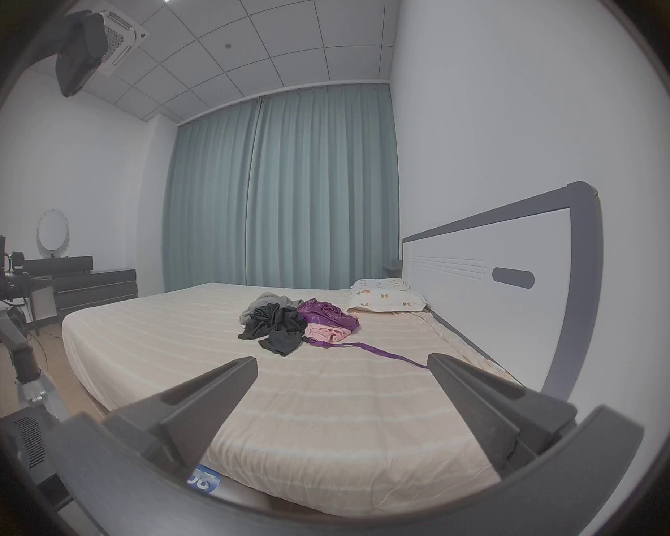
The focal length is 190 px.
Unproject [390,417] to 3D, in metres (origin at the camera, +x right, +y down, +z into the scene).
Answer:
(0.108, 0.296, 0.302)

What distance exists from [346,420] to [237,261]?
216.3 centimetres

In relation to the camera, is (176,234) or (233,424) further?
(176,234)

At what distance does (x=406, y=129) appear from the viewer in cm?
132.4

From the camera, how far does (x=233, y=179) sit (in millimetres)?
2011

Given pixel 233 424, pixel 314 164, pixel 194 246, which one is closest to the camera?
pixel 233 424

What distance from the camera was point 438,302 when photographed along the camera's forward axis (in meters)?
0.820

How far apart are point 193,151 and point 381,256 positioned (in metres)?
3.051

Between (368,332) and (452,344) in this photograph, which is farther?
(368,332)

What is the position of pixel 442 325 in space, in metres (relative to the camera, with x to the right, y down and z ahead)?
(0.470, 0.252, 0.730)

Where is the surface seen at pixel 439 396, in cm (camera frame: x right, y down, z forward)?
(23.7, 29.4, 34.0)

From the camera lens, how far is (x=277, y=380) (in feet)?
1.396

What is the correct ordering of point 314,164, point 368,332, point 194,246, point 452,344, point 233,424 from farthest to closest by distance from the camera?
point 194,246
point 314,164
point 368,332
point 452,344
point 233,424

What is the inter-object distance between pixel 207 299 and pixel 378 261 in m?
1.607

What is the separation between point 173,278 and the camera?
7.427 feet

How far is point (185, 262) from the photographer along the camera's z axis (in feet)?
7.213

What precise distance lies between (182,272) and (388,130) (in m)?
3.235

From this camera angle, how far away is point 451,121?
60.2 centimetres

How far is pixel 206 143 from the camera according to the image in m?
2.032

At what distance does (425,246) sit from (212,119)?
3293mm

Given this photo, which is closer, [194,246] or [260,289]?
[260,289]

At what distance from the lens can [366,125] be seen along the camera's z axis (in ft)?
5.888

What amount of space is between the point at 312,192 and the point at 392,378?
1895 millimetres
